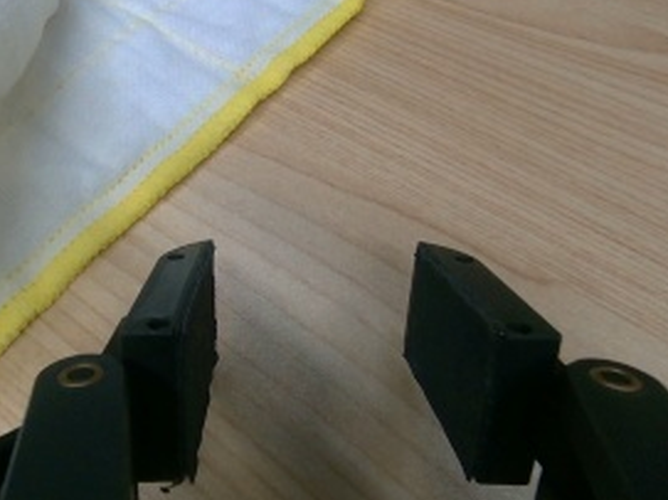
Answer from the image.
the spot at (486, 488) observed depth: 10.6 cm.
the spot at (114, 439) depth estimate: 5.3 cm.
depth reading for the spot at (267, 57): 15.5 cm.
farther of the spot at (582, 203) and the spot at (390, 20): The spot at (390, 20).
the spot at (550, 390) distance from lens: 7.3 cm.
